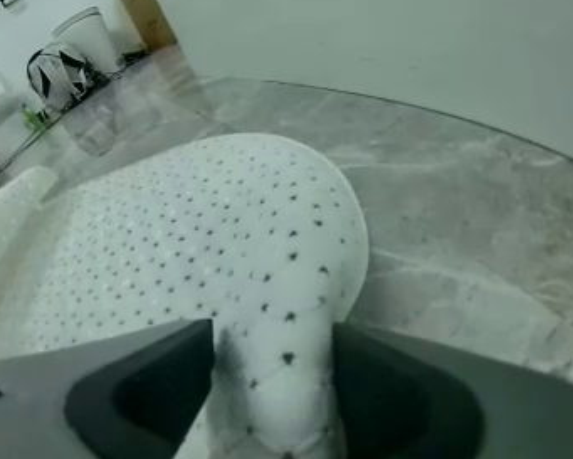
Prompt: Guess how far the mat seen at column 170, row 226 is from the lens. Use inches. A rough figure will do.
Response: 7 inches

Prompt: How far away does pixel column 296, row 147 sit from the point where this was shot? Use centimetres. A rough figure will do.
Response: 20 centimetres

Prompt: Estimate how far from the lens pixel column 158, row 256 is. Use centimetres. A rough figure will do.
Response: 17 centimetres

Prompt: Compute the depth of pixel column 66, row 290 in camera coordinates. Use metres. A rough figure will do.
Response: 0.17 metres

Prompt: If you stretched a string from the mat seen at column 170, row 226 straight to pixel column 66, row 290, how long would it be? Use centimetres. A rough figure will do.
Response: 11 centimetres

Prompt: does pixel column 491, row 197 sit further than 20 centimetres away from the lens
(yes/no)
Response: No

